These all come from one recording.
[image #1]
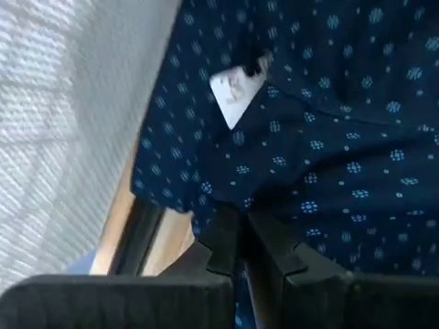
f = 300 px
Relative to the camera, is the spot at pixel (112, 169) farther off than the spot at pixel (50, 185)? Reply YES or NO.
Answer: YES
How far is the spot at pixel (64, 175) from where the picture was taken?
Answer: The camera is 165 mm from the spot at pixel (64, 175).
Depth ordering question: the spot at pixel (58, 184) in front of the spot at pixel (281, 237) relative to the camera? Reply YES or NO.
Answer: NO
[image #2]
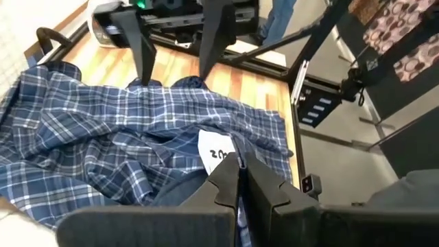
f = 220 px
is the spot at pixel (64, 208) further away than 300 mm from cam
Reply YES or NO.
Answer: YES
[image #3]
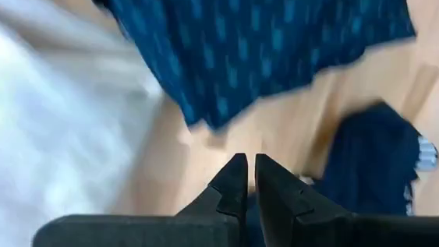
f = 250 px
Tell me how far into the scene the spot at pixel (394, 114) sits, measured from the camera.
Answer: Roughly 238 mm.
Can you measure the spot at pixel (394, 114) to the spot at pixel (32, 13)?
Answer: Straight line: 300 mm.
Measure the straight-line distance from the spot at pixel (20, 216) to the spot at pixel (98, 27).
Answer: ~132 mm
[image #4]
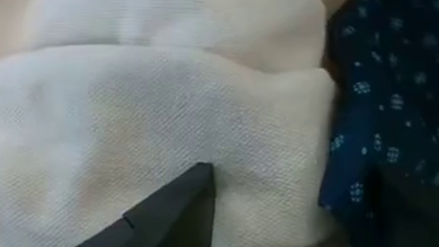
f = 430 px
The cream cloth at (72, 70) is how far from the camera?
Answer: The cream cloth at (72, 70) sits about 114 mm away.
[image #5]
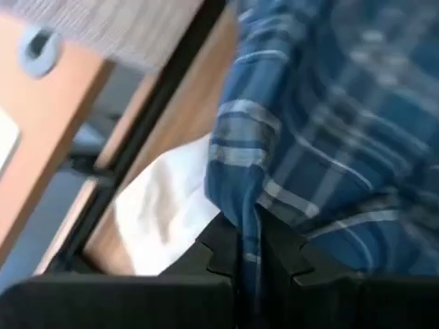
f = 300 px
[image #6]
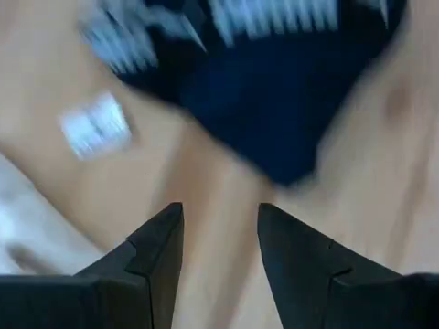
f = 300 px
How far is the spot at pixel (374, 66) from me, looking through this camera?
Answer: It's 240 mm away.
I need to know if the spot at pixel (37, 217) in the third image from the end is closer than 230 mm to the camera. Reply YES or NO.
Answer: YES
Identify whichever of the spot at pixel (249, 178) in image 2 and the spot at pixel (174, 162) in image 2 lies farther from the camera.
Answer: The spot at pixel (174, 162) in image 2 is further away.
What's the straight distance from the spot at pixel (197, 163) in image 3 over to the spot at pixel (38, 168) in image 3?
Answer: It's about 119 mm.
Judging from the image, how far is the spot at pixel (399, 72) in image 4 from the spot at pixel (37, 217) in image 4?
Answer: About 108 mm.
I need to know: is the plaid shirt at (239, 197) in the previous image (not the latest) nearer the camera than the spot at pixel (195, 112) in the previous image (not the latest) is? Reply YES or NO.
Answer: YES
